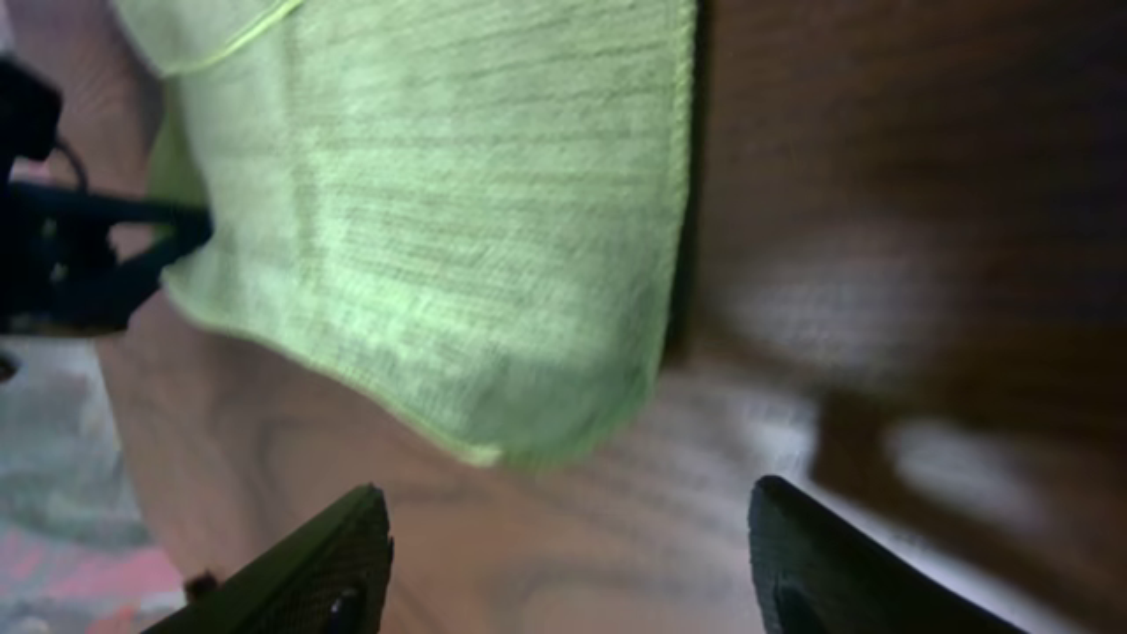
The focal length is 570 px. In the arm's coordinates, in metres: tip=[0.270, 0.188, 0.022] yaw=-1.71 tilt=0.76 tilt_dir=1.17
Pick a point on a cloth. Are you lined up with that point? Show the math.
Cloth: at (428, 147)
Where the gripper would land if lowered vertically: (673, 450)
Error right in the picture ~ -0.075 m
Error up in the picture ~ 0.062 m
Picture right, in the arm's axes = (cos(yaw), sin(yaw)) = (cos(-1.71), sin(-1.71)) = (-0.139, -0.990)
Picture up, in the arm's axes = (-sin(yaw), cos(yaw)) = (0.990, -0.139)
Move = error right * picture right + error up * picture up = -0.075 * (-0.139, -0.990) + 0.062 * (0.990, -0.139) = (0.072, 0.066) m
Goal = tip + move = (0.270, 0.188) + (0.072, 0.066) = (0.342, 0.254) m
Length of the move = sqrt(0.072**2 + 0.066**2) = 0.098 m
Lined up (within 0.02 m)? 0.098 >= 0.02, so no
